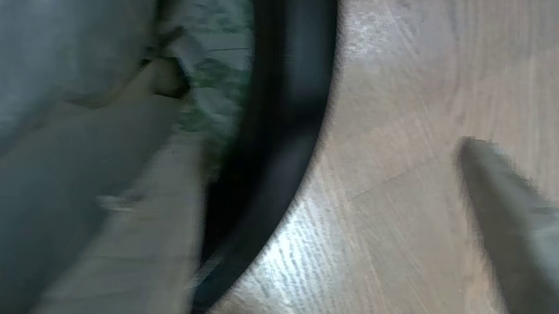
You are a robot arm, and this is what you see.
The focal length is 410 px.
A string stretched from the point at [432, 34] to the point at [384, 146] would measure 14.5 cm.
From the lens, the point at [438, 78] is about 50.2 cm away.
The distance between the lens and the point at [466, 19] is 49.0 cm.
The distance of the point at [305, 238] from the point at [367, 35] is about 26.1 cm.
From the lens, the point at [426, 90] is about 50.3 cm away.
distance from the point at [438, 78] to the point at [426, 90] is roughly 2.0 cm
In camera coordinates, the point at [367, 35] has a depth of 47.0 cm.
